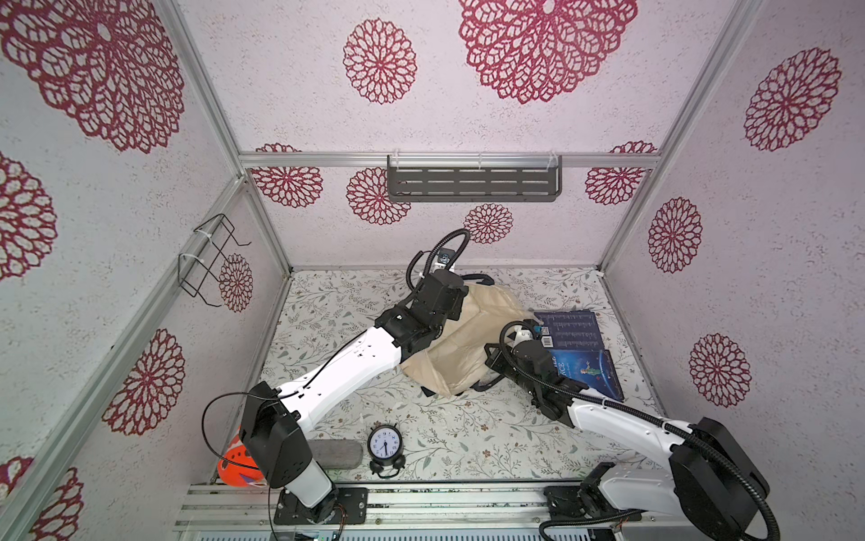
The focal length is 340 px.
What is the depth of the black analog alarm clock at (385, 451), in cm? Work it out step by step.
Edges: (369, 452), (401, 450)
Actual size ≈ 7.7 cm
Size in pixels = √((401 - 369)² + (452 - 450)²) = 32 px
Distance = focal length · actual size / size in pixels = 340 · 7.7 / 32 = 81.8 cm
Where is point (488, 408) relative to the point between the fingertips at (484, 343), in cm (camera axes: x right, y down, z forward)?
1.8, 18.0, 4.7
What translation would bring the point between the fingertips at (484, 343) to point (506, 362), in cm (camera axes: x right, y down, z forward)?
1.4, 1.2, -19.4
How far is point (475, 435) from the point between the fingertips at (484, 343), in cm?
23.7
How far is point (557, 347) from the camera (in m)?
0.95
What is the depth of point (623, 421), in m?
0.52
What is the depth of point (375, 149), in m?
0.94
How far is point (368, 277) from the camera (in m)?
1.22
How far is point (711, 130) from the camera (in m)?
0.80
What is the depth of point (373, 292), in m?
1.17
